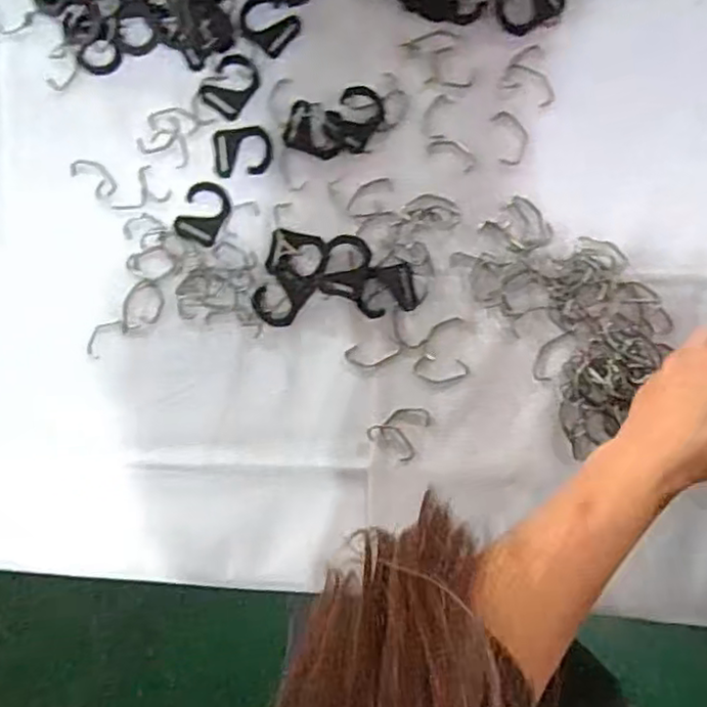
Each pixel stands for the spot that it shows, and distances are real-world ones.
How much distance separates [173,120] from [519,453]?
0.345 metres

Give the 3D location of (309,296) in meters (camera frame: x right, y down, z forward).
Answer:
(-0.032, -0.041, 0.495)

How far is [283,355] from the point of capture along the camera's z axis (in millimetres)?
500

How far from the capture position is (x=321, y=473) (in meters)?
0.501

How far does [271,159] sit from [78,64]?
0.166m

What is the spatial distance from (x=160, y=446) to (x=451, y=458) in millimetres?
217

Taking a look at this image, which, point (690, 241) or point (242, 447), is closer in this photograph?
point (690, 241)

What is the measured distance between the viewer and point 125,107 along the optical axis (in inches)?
19.88

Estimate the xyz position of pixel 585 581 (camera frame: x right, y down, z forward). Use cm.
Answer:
(10.7, 10.5, 32.0)

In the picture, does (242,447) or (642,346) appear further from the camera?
(242,447)

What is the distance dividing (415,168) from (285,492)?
25.0 cm

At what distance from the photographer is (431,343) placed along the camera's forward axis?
485 mm

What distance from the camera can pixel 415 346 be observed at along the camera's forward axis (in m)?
0.487

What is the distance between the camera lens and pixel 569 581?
12.35 inches

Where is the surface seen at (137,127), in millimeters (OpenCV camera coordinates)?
(-159, -167, 504)

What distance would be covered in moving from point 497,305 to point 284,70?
225 millimetres

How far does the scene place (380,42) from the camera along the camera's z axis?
471mm

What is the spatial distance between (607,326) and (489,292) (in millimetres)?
82

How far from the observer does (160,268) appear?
510 millimetres

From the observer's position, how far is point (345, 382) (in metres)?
0.496
